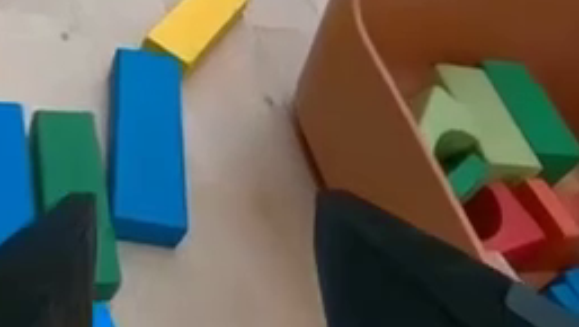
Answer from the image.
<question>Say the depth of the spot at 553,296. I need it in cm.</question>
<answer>29.2 centimetres.</answer>
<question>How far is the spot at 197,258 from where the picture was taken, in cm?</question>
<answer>27.4 centimetres.</answer>
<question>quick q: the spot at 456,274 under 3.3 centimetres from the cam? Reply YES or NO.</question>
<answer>NO.</answer>
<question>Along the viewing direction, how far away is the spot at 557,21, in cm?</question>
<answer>39.7 centimetres.</answer>
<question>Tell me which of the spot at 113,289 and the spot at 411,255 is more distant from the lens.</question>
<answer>The spot at 113,289.</answer>
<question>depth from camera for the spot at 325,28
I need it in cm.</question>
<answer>31.0 centimetres.</answer>
